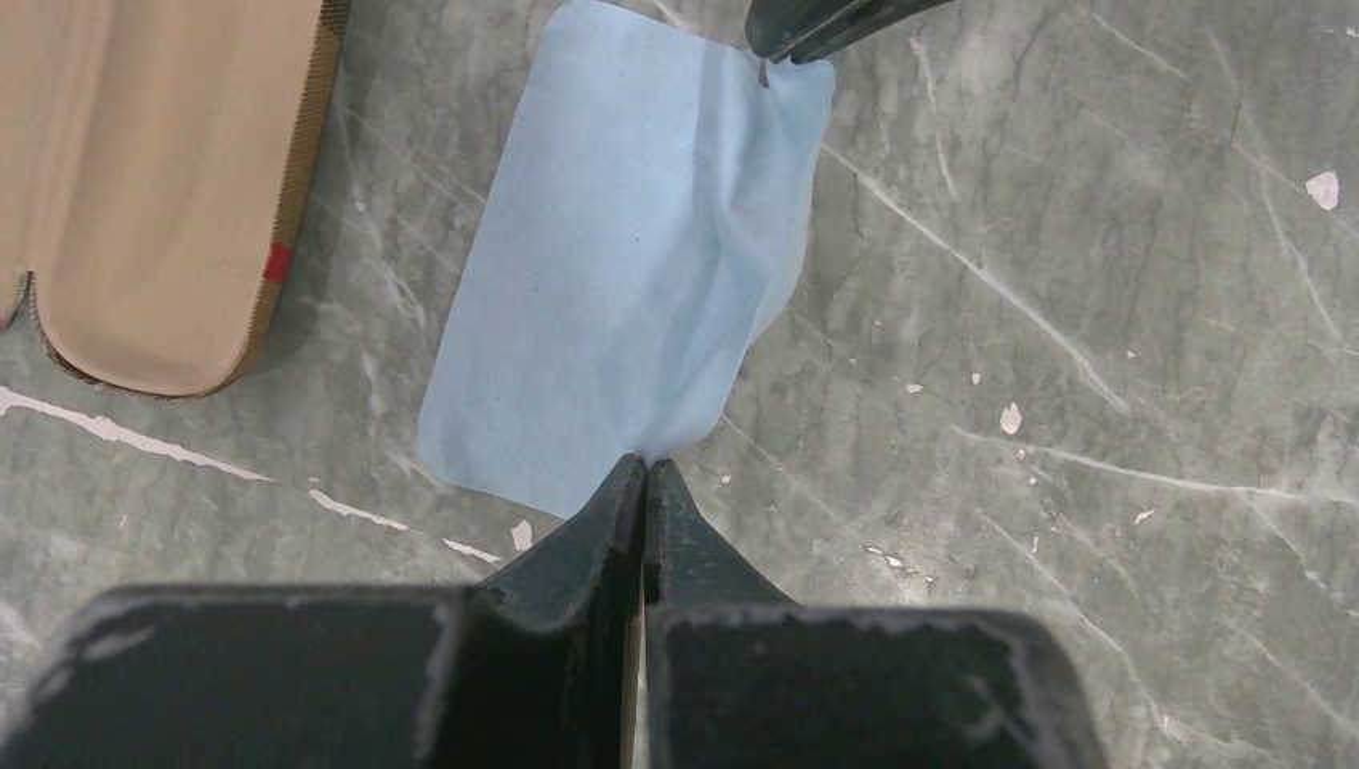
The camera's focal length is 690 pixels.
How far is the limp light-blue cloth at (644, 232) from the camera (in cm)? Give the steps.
Actual span ≈ 14.0 cm
Endpoints: (552, 514), (707, 42)
Span in pixels = sqrt((707 - 552)^2 + (514 - 42)^2) = 497 px
Distance = focal length * actual span / span in pixels = 690 * 14.0 / 497 = 19.4 cm
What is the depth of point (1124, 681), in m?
0.195
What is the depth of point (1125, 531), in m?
0.194
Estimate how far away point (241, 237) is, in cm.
19.0
